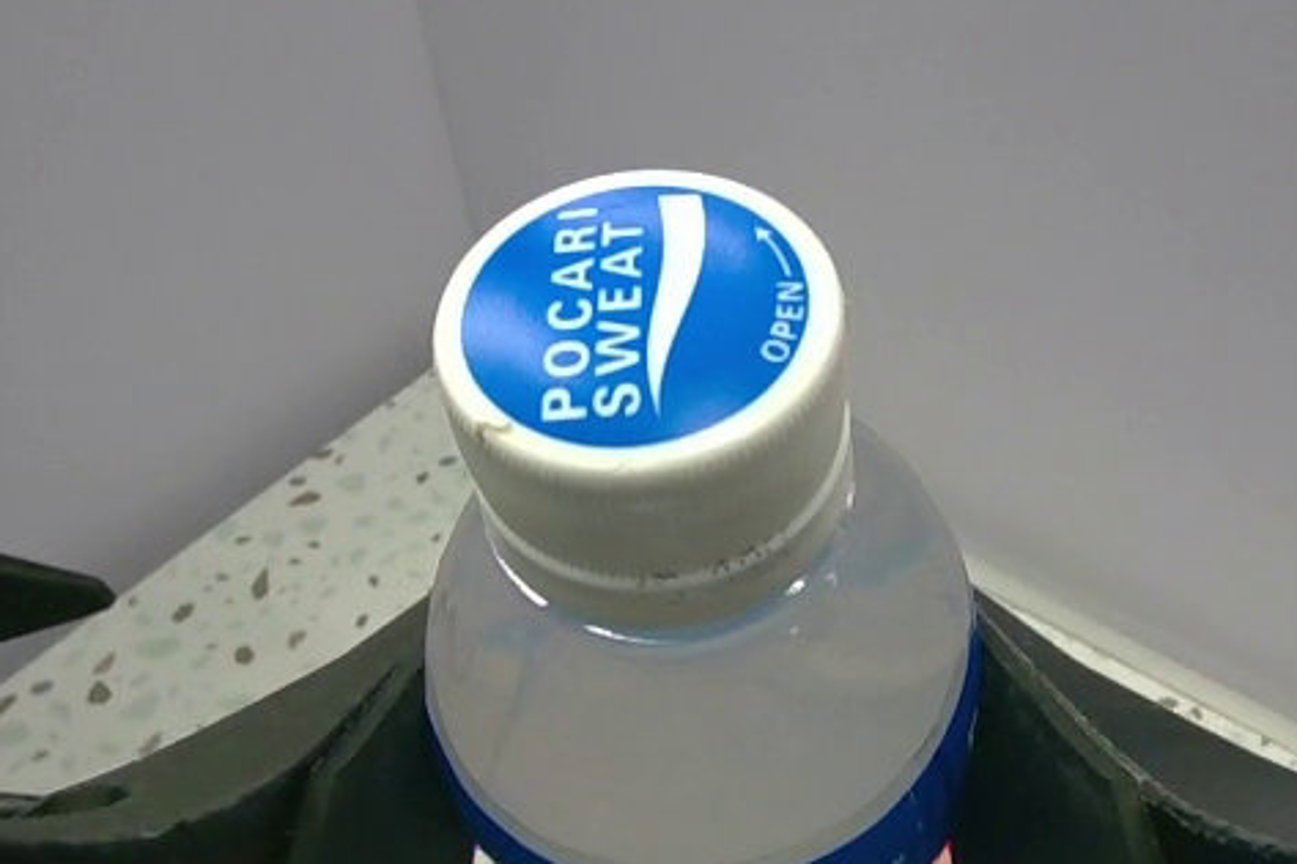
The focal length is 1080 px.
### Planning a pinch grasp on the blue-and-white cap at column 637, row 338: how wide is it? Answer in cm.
2.7 cm

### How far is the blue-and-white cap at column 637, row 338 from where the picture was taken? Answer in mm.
75 mm

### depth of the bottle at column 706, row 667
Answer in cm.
9.3 cm

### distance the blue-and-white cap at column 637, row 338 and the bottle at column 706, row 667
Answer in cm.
3.2 cm

